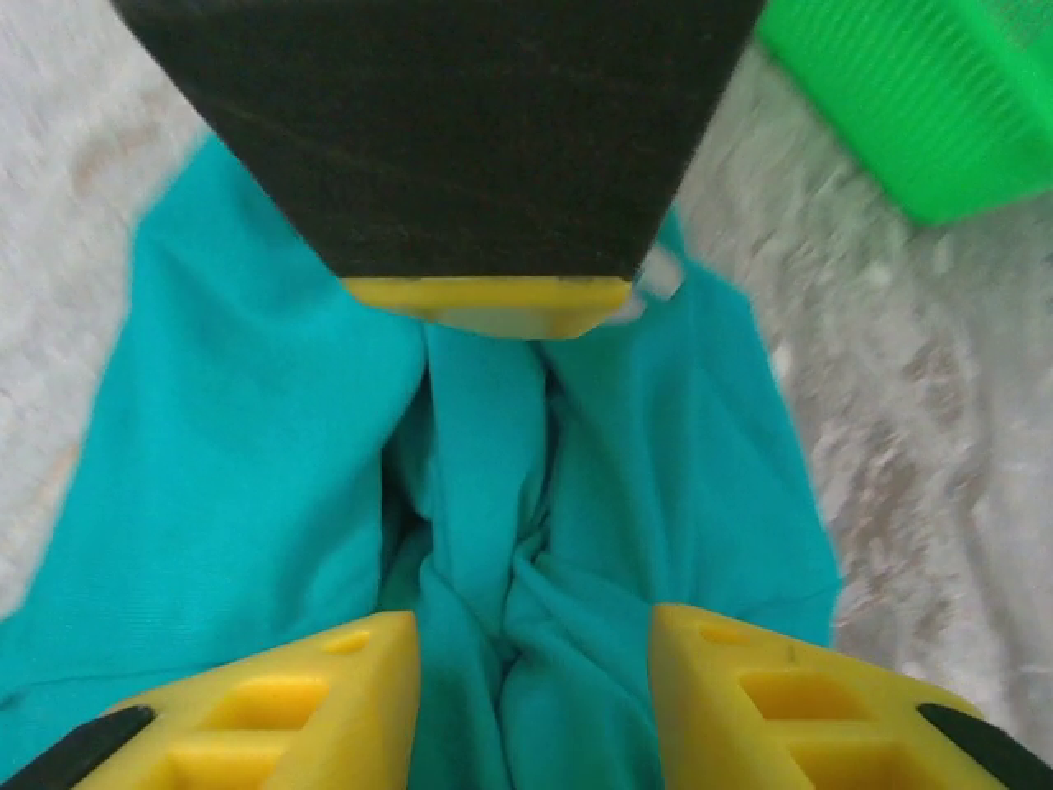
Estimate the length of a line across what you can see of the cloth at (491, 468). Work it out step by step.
Physical size ≈ 23.3 cm
Endpoints: (83, 456), (807, 479)
Apparent size = √((807 − 83)² + (479 − 456)²) = 724 px
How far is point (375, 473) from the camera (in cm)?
16.0
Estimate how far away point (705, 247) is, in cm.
30.3
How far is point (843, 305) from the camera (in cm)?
33.4
